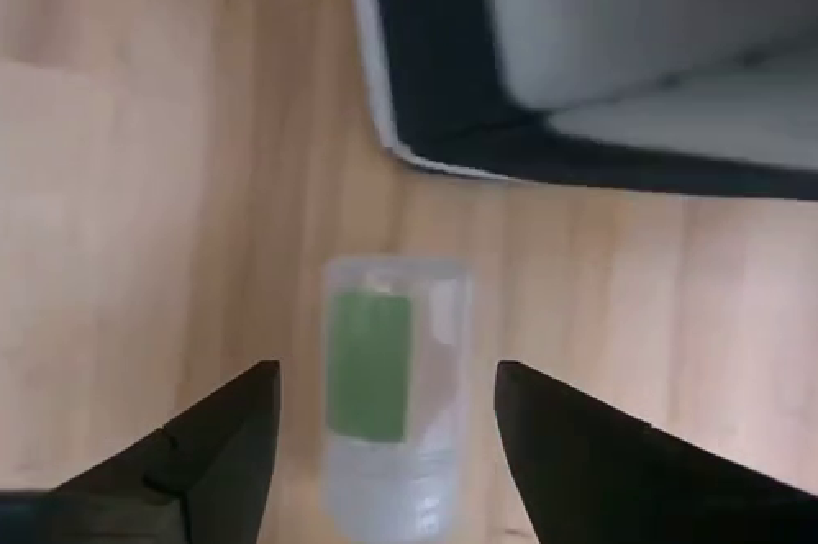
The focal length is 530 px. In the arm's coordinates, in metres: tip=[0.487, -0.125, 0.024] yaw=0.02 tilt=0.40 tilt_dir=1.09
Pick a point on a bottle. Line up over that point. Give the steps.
Bottle: at (395, 295)
Spot straight below the gripper: (387, 371)
Error right in the image ≈ 0.001 m
Error up in the image ≈ 0.016 m
Image right, in the arm's axes = (cos(yaw), sin(yaw)) = (cos(0.02), sin(0.02)) = (1.000, 0.020)
Image up, in the arm's axes = (-sin(yaw), cos(yaw)) = (-0.020, 1.000)
Move = error right × image right + error up × image up = 0.001 × (1.000, 0.020) + 0.016 × (-0.020, 1.000) = (0.001, 0.016) m
Target = tip + move = (0.487, -0.125) + (0.001, 0.016) = (0.488, -0.109) m
Length of the move = √(0.001² + 0.016²) = 0.016 m
Lined up before moving (within 0.02 m)? 0.016 < 0.02, so yes
